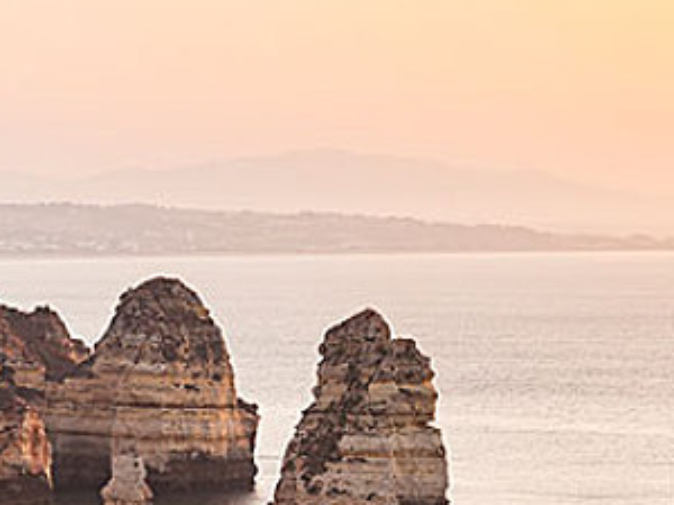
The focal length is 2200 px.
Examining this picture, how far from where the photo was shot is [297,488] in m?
78.9

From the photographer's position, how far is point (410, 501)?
76.7 meters

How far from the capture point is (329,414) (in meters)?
78.0

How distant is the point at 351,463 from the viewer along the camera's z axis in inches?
3031

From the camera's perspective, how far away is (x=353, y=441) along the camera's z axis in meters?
76.2

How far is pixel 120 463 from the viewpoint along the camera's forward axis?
261 feet

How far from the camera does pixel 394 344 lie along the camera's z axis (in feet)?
259

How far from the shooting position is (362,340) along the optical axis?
7947 cm
